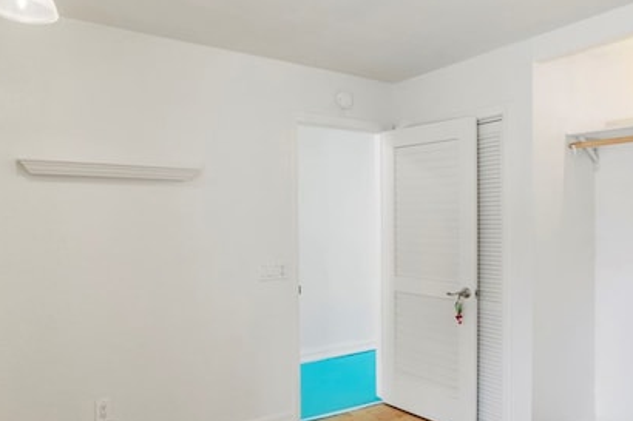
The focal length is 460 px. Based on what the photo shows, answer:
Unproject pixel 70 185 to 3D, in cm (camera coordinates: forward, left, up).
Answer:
(253, 136, 14)

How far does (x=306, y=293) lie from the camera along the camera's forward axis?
4896mm

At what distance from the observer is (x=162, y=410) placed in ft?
9.19

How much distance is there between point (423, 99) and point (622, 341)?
85.3 inches

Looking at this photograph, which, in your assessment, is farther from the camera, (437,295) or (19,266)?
(437,295)

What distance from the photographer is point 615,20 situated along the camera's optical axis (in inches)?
99.0

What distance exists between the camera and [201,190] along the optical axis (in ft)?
9.72

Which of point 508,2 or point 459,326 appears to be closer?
point 508,2

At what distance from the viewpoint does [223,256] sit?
3.03 m

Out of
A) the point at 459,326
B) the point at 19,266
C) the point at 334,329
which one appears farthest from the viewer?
the point at 334,329

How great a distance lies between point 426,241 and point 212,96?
6.03 ft

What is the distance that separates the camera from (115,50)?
8.79 ft

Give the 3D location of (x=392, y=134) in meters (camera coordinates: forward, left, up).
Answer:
(3.72, -0.60, 0.60)

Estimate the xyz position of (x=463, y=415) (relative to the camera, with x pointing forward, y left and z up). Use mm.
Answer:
(3177, -995, -1391)

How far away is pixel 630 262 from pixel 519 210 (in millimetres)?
864

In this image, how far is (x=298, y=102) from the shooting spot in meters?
3.38

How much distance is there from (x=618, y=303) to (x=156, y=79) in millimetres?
3329

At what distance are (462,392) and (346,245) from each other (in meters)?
2.28

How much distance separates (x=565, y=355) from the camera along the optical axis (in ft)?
10.1

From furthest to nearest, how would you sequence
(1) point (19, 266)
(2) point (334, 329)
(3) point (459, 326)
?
(2) point (334, 329) → (3) point (459, 326) → (1) point (19, 266)

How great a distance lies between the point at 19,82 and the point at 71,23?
44 cm

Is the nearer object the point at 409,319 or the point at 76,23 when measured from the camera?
the point at 76,23

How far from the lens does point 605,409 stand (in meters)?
3.22
